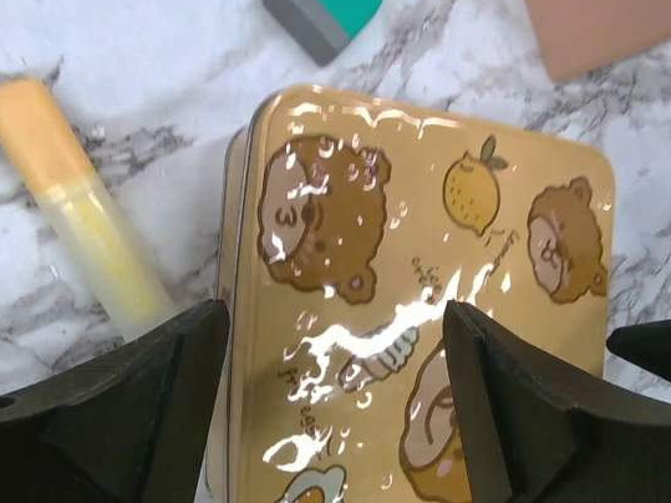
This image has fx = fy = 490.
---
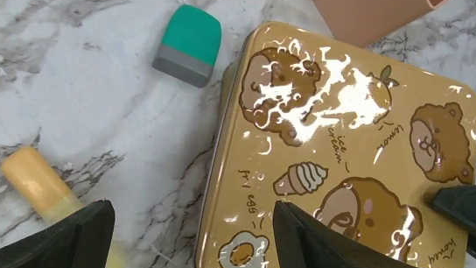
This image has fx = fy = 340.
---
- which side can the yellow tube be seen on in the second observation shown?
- Left
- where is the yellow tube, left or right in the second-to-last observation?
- Left
